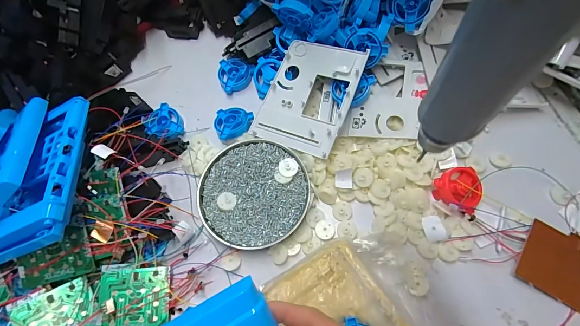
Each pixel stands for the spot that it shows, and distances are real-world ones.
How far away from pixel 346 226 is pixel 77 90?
409 mm

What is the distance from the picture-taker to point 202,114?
0.46 m

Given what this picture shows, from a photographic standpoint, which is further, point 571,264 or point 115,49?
point 115,49

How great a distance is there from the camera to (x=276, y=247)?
37.2 cm

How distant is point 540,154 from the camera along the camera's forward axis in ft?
1.27

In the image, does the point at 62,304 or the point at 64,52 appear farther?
the point at 64,52

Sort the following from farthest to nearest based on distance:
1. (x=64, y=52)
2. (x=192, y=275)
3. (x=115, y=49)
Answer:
(x=115, y=49), (x=64, y=52), (x=192, y=275)

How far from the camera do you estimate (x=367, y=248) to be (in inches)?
13.60

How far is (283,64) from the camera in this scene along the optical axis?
429 mm

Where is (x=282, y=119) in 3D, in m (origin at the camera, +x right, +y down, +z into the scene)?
(-0.010, -0.058, 0.416)

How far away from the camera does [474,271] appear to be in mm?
344

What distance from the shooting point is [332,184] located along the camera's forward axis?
1.275 ft

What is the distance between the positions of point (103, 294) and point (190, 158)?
0.18 meters

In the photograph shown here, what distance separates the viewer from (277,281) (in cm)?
33.9

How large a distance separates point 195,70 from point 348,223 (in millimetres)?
330

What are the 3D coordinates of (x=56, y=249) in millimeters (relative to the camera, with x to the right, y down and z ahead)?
(-259, 96, 348)

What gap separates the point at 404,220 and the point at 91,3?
0.51m

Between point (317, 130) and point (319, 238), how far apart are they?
0.13 meters

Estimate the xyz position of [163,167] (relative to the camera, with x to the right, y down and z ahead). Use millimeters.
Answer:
(-167, 5, 416)

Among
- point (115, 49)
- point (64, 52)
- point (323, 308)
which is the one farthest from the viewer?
point (115, 49)

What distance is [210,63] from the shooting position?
49.6 centimetres

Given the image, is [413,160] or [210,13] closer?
[413,160]

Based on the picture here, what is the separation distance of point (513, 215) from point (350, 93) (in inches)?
9.10
